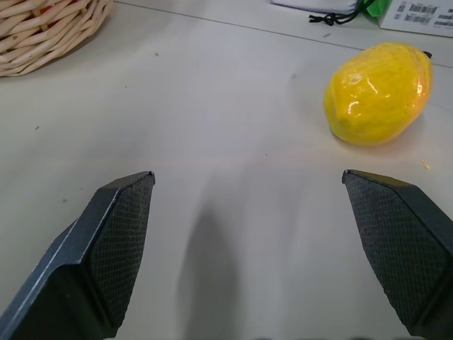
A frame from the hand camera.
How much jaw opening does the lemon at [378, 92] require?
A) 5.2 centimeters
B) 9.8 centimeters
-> A)
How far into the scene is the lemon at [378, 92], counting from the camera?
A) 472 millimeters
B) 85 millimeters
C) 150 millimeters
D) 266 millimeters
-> C)
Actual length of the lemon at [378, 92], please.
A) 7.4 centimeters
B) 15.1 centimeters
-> A)
